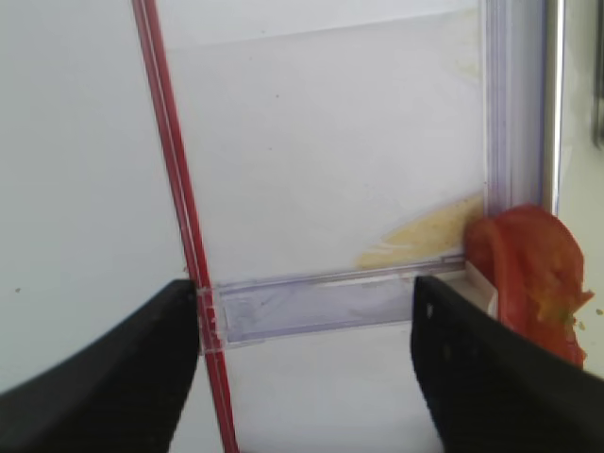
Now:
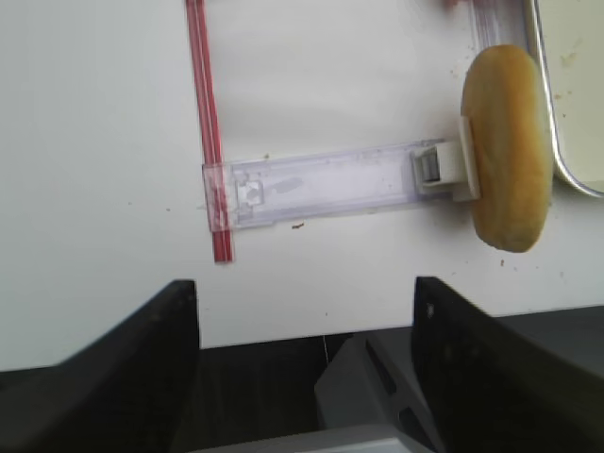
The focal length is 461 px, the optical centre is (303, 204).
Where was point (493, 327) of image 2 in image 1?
on the gripper
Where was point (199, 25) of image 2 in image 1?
[219, 367]
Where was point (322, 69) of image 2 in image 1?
[339, 401]
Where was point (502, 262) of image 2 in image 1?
out of view
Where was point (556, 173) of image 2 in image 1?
out of view
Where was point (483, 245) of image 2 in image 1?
out of view
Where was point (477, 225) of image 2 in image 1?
out of view
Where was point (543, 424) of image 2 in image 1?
on the gripper
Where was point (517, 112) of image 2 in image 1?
out of view
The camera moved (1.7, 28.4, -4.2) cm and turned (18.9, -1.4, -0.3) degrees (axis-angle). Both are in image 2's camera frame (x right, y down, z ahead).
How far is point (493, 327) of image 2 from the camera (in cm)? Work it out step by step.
Match in image 1: it moves with the camera, so can't triangulate
Depth ≈ 9.0 cm
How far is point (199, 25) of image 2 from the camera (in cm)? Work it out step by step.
Match in image 1: (219, 367)
Lens distortion: small
Without the rotation = (219, 367) rotated by (-18.9, 1.4, 0.3) degrees = (214, 567)
Shift in y = 567 - 25 = 542 px
Pixels from centre = 567 - 204 = 363 px
Depth = (focal length · move down - pixels from centre · move ahead) / shift = (461 · 28.4 - 363 · (-4.2)) / 542 = (13092.4 - (-1524.6)) / 542 = 14617 / 542 = 27.0 cm
